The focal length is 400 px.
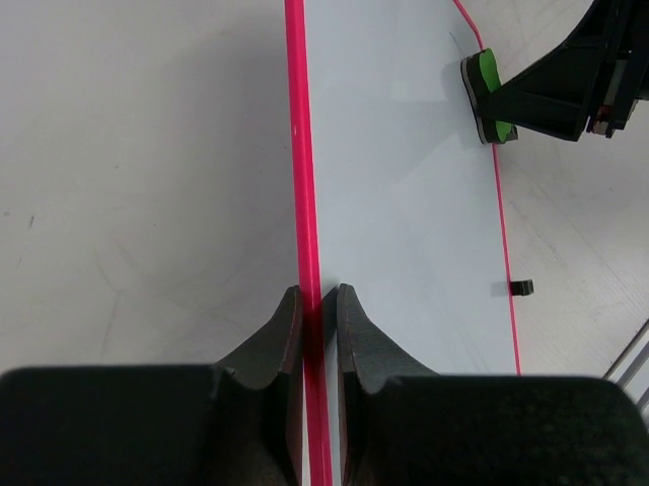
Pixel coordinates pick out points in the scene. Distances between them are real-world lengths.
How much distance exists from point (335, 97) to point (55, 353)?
0.285 m

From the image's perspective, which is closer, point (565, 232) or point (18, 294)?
point (18, 294)

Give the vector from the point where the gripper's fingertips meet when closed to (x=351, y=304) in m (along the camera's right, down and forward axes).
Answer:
(0.009, 0.000, -0.029)

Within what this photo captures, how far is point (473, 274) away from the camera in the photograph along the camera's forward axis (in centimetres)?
29.5

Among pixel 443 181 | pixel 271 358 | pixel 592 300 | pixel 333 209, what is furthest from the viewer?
pixel 592 300

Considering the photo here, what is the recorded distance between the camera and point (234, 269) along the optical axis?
0.329 metres

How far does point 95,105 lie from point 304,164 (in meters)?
0.265

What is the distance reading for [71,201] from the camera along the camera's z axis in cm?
31.3

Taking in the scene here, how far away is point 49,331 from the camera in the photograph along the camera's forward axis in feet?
0.986

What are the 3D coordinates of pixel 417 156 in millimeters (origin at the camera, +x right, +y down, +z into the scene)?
(55, -56, 241)

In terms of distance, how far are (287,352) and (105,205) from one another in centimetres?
29.2

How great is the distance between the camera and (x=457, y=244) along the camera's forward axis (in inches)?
10.91

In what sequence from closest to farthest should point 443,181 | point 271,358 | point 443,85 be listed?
point 271,358
point 443,181
point 443,85

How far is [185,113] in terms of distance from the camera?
0.335m

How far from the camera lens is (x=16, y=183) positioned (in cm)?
30.7

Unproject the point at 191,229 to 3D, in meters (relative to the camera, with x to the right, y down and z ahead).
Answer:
(-0.111, -0.016, 0.326)

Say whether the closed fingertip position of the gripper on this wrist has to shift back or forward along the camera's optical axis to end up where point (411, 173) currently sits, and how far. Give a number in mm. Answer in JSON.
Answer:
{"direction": "forward", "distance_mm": 80}

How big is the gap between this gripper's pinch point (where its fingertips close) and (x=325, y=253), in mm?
16

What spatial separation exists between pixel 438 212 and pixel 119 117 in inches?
10.49

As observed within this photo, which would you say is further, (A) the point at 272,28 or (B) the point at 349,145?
(A) the point at 272,28

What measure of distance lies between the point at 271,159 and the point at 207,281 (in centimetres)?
11.7

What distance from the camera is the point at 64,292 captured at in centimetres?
30.5

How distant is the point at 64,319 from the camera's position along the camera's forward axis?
0.303m

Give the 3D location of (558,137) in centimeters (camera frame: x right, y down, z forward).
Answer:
(16.6, -8.0, 28.1)

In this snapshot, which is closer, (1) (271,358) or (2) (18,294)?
(1) (271,358)

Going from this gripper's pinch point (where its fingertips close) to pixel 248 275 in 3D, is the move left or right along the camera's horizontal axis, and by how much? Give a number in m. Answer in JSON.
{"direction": "left", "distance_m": 0.062}

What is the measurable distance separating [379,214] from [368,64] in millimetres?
80
